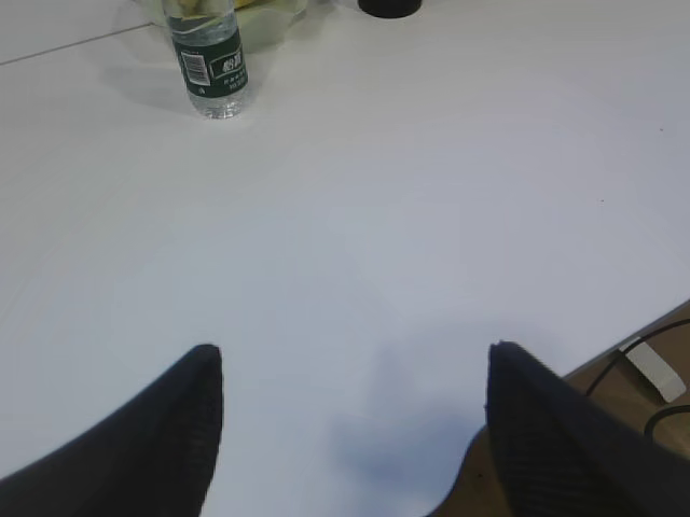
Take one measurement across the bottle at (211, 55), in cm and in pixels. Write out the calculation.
Real span ≈ 5.7 cm
Endpoints: (179, 62), (241, 49)
Span in the image = √((241 − 179)² + (62 − 49)²) = 63 px
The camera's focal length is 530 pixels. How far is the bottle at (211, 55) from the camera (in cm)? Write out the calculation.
Distance = focal length × real span ÷ span in the image = 530 × 5.7 ÷ 63 = 48.0 cm
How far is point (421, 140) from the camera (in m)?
0.500
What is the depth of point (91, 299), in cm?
39.5
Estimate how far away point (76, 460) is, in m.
0.075
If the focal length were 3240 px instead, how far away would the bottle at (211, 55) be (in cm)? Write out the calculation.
Distance = focal length × real span ÷ span in the image = 3240 × 5.7 ÷ 63 = 293.1 cm
